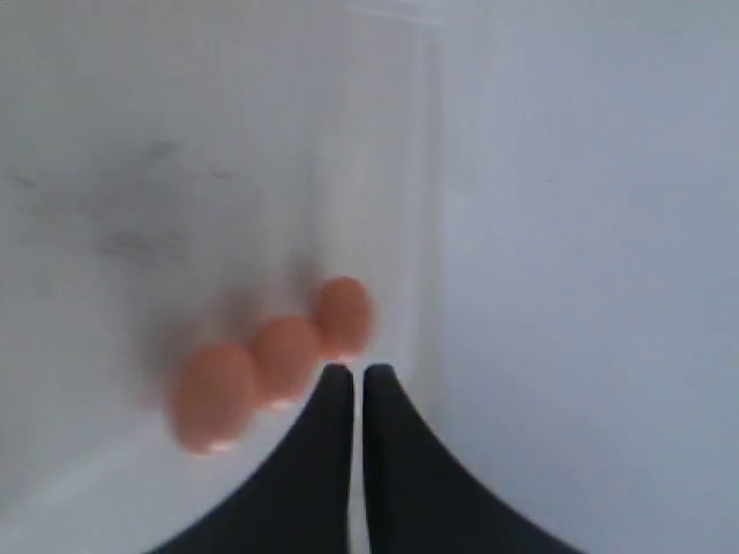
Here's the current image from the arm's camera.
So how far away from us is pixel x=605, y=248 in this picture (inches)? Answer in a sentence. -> Pixel x=605, y=248 sits about 17.7 inches away.
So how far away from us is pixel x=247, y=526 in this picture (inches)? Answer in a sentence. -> Pixel x=247, y=526 sits about 2.6 inches away.
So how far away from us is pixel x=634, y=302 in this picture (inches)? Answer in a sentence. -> Pixel x=634, y=302 sits about 17.8 inches away.
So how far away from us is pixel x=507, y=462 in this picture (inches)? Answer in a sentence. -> Pixel x=507, y=462 sits about 23.9 inches away.
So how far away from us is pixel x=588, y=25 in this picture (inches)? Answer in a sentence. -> Pixel x=588, y=25 sits about 15.5 inches away.
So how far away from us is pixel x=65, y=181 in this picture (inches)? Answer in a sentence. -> Pixel x=65, y=181 sits about 9.6 inches away.
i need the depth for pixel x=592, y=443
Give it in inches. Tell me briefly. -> Somewhere near 20.9 inches.
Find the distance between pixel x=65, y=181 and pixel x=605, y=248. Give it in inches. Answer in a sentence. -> It's about 14.9 inches.
